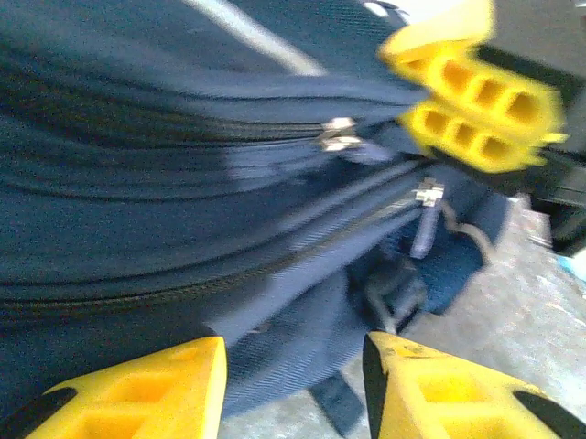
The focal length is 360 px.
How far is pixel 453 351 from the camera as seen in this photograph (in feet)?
0.942

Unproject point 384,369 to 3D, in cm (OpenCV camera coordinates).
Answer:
(1.9, 3.0, 7.3)

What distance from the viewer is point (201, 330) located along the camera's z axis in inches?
3.56

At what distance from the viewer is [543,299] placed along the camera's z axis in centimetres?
38.4

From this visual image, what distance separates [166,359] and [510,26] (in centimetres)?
13.8

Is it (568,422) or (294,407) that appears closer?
(568,422)

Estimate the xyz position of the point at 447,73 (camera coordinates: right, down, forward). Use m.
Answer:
(0.055, -0.051, 0.124)

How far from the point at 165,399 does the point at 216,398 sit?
0.086ft

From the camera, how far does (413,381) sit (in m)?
0.067

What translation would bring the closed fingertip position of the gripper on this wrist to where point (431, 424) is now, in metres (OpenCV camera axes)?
(0.021, -0.003, -0.039)

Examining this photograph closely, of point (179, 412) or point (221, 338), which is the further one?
point (221, 338)

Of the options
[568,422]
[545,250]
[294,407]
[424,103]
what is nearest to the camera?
[568,422]

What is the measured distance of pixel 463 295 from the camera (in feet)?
1.066

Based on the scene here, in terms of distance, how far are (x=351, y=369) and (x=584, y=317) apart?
0.343 m

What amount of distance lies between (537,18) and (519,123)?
0.035 m

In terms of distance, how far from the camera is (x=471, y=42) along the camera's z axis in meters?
0.110

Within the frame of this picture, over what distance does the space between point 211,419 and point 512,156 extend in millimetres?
125

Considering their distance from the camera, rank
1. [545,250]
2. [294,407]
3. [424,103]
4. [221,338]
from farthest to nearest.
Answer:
[545,250] > [294,407] > [424,103] > [221,338]

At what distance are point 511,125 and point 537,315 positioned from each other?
334mm

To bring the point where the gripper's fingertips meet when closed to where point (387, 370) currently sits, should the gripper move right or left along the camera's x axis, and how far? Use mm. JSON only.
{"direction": "right", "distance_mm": 19}

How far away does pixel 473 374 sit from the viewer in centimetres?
6.8

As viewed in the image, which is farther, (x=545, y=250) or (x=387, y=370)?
(x=545, y=250)

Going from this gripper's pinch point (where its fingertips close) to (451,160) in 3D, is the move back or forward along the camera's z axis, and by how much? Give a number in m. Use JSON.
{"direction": "forward", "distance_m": 0.049}

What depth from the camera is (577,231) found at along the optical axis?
0.471ft

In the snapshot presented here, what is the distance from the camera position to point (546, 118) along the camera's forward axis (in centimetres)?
10.9

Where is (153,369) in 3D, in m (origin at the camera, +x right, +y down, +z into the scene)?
(-0.028, 0.030, 0.073)

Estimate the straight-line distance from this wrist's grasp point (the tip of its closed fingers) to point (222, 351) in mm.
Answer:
18
